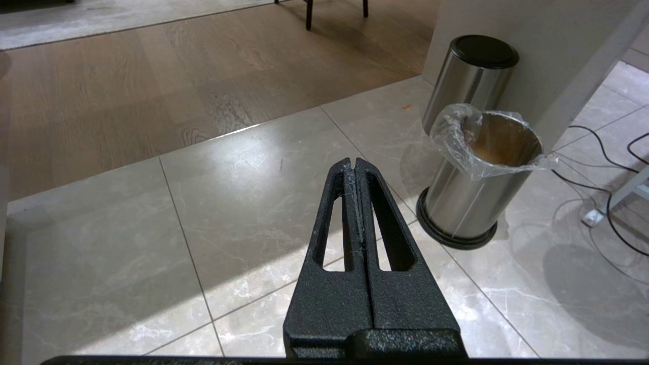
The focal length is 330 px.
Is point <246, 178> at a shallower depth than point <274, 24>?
Yes.
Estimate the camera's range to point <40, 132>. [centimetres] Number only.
118.9
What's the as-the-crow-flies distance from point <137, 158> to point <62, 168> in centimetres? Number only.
23.2
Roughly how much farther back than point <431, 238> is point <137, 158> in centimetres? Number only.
16.9
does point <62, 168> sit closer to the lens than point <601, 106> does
Yes.
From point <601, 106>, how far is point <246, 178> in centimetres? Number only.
148.9
